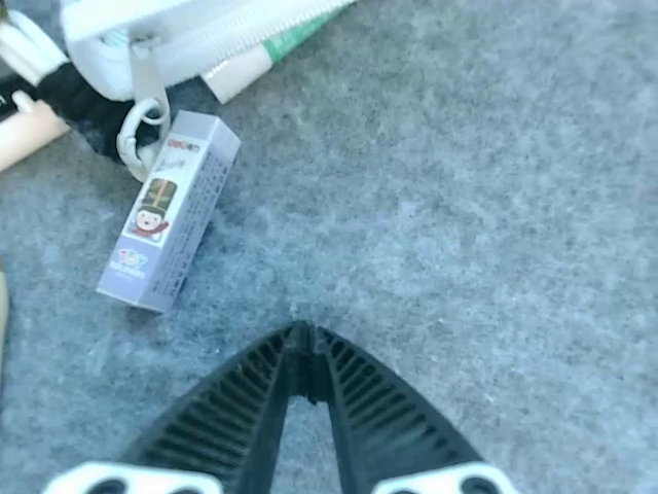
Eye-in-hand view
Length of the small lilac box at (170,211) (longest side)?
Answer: 2.3 inches
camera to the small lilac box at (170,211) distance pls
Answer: 5.2 inches
